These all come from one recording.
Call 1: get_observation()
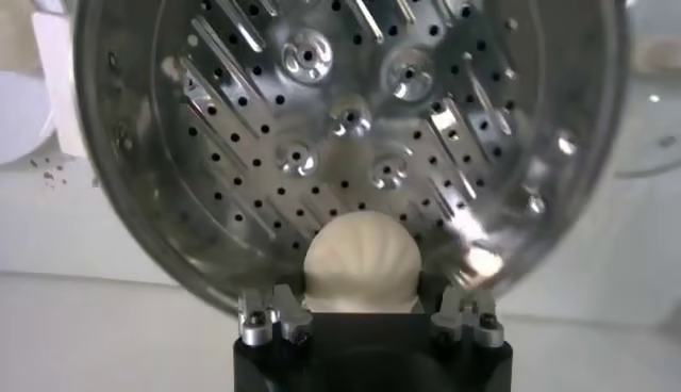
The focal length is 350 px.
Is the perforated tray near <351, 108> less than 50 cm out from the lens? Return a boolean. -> true
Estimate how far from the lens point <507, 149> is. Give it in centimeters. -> about 25.8 cm
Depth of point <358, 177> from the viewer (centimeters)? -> about 26.9 cm
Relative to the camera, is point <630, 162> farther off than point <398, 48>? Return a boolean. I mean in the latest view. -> true
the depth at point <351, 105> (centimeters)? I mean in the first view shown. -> about 24.7 cm
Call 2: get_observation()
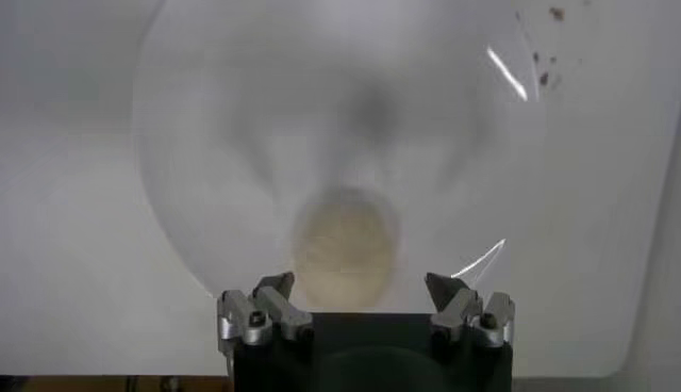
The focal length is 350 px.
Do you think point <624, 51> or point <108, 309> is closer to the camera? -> point <108, 309>
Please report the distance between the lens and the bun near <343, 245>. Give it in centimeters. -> about 29.7 cm
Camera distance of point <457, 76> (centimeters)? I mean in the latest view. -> about 29.1 cm
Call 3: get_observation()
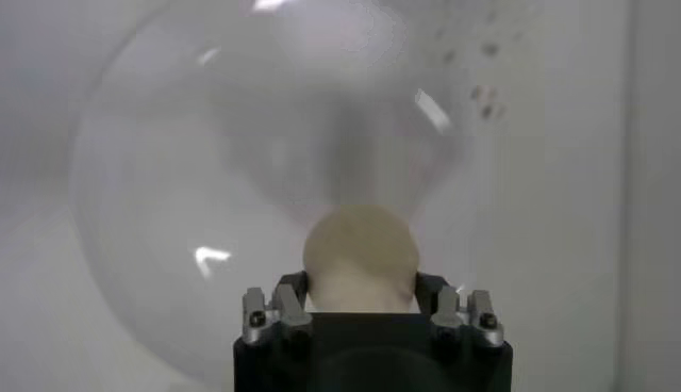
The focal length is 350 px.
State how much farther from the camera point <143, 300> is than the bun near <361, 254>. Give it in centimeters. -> about 3.6 cm
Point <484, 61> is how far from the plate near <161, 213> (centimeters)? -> about 30.0 cm
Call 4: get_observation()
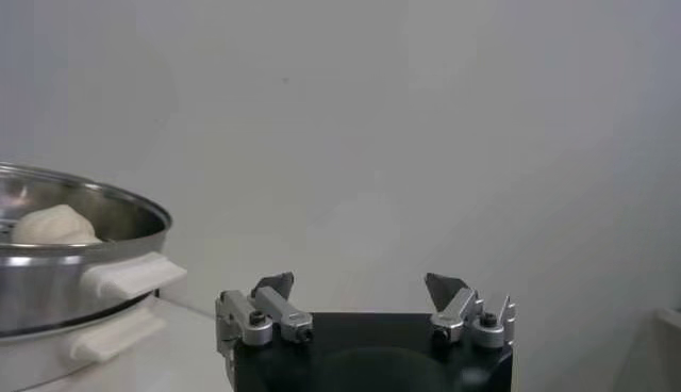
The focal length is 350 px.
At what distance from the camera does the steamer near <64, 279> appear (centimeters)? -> about 28.0 cm
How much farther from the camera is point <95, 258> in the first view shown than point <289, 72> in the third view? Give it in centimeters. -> 19.8 cm
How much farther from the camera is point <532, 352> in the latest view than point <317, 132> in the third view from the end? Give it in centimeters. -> 31.5 cm
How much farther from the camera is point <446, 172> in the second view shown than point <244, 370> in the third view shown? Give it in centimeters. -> 17.3 cm
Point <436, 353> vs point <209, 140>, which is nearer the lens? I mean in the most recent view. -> point <436, 353>
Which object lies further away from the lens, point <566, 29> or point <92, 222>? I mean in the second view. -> point <566, 29>
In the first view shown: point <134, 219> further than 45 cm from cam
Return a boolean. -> false
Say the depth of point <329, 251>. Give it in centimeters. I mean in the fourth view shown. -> about 63.3 cm
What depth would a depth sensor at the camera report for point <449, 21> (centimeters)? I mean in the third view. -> about 30.1 cm
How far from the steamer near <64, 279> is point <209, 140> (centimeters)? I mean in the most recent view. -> about 41.1 cm
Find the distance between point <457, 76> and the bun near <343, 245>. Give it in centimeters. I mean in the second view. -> about 17.2 cm
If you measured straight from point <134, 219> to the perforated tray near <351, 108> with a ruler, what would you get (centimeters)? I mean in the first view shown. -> about 15.6 cm
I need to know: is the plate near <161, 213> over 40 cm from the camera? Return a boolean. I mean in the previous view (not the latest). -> false
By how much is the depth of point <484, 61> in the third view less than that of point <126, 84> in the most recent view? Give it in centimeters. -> 35.8 cm
